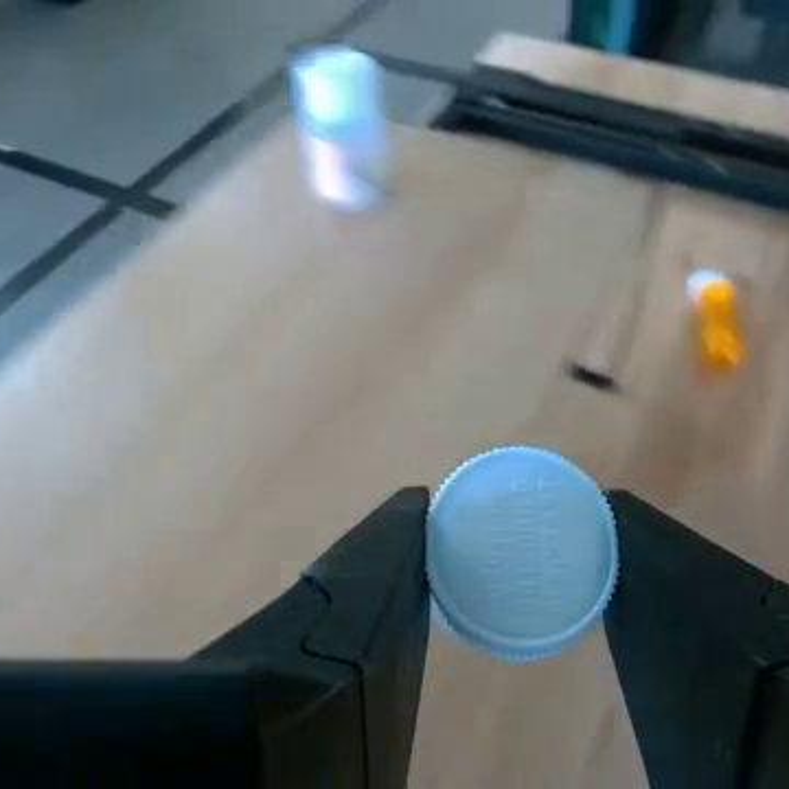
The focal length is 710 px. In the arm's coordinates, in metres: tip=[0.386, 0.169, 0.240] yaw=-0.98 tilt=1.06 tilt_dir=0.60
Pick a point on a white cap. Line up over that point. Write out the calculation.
White cap: pixel (522, 524)
Where the gripper would land: (526, 524)
Offset right in the image ≈ -0.001 m
Offset up in the image ≈ -0.007 m
Image right, in the arm's axes = (cos(yaw), sin(yaw)) = (cos(-0.98), sin(-0.98)) = (0.557, -0.830)
Image up, in the arm's axes = (-sin(yaw), cos(yaw)) = (0.830, 0.557)
Move = offset right × image right + offset up × image up = -0.001 × (0.557, -0.830) + (-0.007) × (0.830, 0.557) = (-0.006, -0.003) m
Goal = tip + move = (0.386, 0.169) + (-0.006, -0.003) = (0.380, 0.166) m
Distance to move = √((-0.006)² + (-0.003)²) = 0.007 m
Lined up to begin with (within 0.02 m)? 0.007 < 0.02, so yes
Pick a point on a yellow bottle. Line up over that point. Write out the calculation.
Yellow bottle: pixel (711, 292)
Where the gripper would land: (526, 524)
Offset right in the image ≈ 0.151 m
Offset up in the image ≈ 0.307 m
Image right, in the arm's axes = (cos(yaw), sin(yaw)) = (cos(-0.98), sin(-0.98)) = (0.557, -0.830)
Image up, in the arm's axes = (-sin(yaw), cos(yaw)) = (0.830, 0.557)
Move = offset right × image right + offset up × image up = 0.151 × (0.557, -0.830) + 0.307 × (0.830, 0.557) = (0.339, 0.046) m
Goal = tip + move = (0.386, 0.169) + (0.339, 0.046) = (0.725, 0.215) m
Distance to move = √(0.339² + 0.046²) = 0.342 m
Lined up to begin with (within 0.02 m)? 0.342 ≥ 0.02, so no
